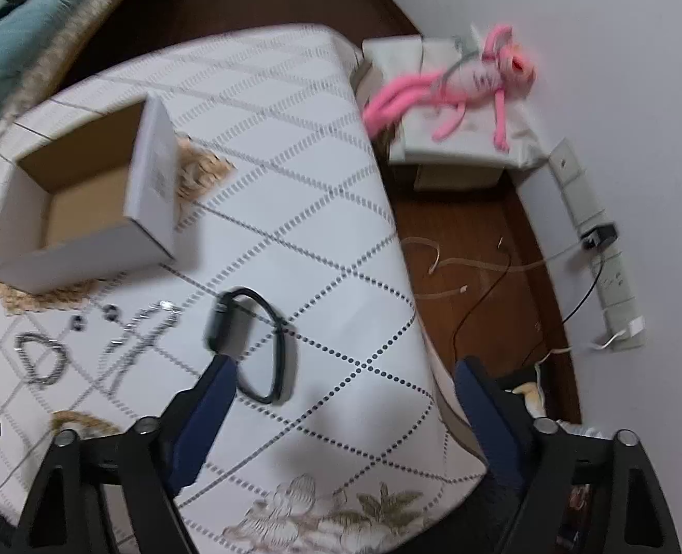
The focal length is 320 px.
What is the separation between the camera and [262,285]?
0.721 ft

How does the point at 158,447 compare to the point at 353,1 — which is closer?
the point at 158,447

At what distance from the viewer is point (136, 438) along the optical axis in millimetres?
63

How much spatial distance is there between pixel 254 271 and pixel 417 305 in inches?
20.05

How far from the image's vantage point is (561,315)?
1.998 ft

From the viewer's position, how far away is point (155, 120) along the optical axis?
18.6 cm

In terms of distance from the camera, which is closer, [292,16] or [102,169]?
[102,169]

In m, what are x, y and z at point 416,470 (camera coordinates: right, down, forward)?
(0.052, 0.134, 0.187)

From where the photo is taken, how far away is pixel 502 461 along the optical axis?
67 millimetres

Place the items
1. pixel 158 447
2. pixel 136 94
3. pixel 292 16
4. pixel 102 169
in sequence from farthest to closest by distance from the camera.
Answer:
pixel 292 16 → pixel 136 94 → pixel 102 169 → pixel 158 447

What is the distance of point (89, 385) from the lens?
183mm

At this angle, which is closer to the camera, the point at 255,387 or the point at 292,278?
the point at 255,387

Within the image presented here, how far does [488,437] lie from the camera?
0.078m

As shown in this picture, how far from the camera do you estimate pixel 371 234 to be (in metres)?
0.237

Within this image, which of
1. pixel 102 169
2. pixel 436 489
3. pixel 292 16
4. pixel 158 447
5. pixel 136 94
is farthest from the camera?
pixel 292 16

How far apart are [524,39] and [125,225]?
2.606 feet

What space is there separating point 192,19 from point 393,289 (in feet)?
5.233

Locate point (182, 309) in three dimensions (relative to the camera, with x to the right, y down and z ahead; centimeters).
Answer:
(-11.4, 2.4, 21.0)

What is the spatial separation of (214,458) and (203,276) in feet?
0.429

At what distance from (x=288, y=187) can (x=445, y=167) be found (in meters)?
0.477

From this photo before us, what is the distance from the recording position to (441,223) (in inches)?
28.92

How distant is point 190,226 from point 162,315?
0.236 feet

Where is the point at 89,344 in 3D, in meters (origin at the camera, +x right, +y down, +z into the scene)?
(-0.201, 0.055, 0.193)
